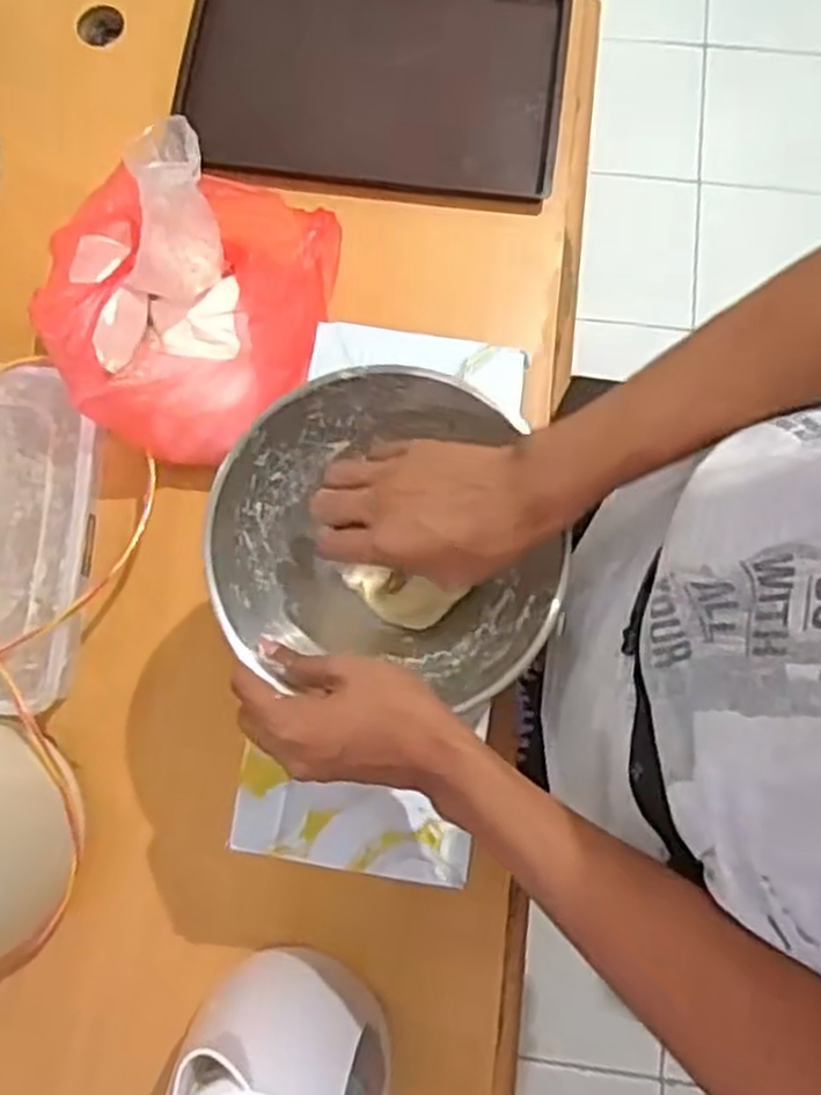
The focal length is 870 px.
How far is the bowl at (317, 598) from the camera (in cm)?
57.3
